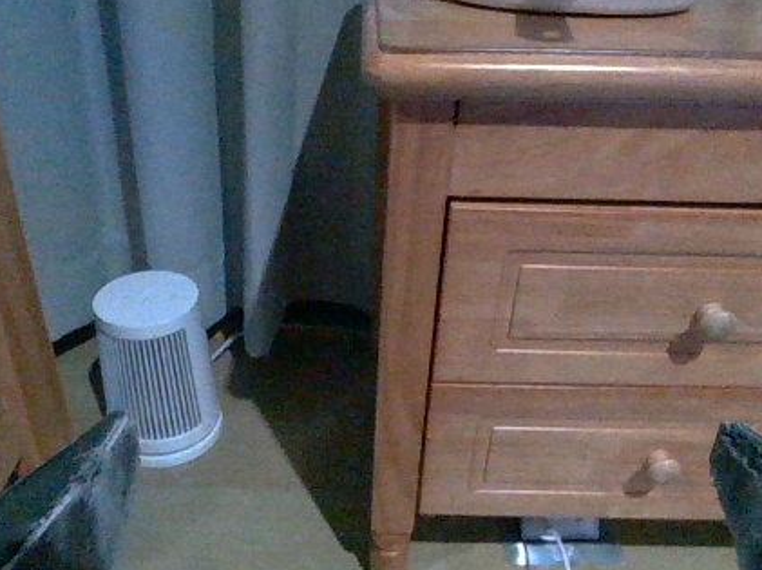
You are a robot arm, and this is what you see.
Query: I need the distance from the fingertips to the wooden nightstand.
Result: about 395 millimetres
